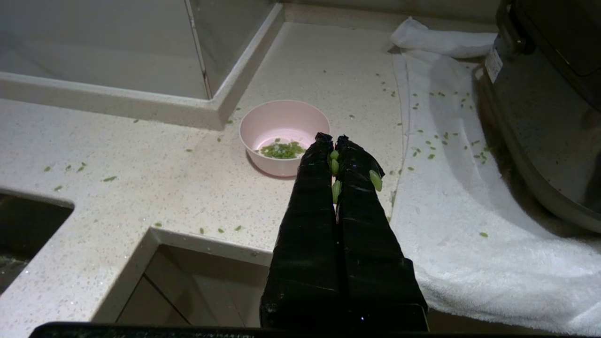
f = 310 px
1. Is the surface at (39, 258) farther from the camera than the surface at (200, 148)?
Nope
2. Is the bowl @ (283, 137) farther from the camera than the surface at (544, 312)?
Yep
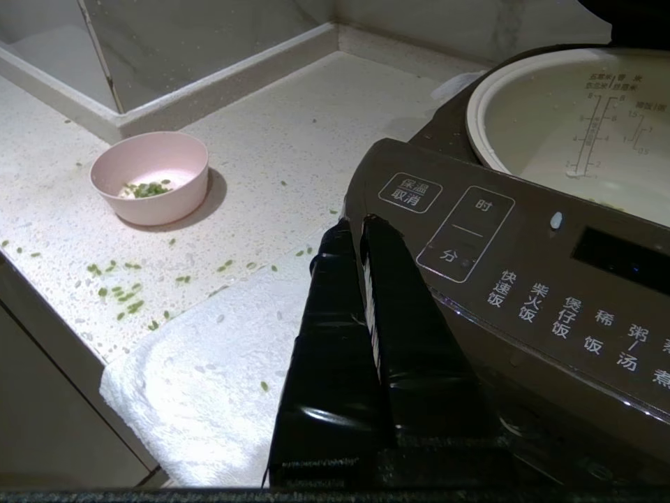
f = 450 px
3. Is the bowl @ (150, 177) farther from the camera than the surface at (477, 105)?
Yep
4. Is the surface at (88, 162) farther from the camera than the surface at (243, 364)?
Yep
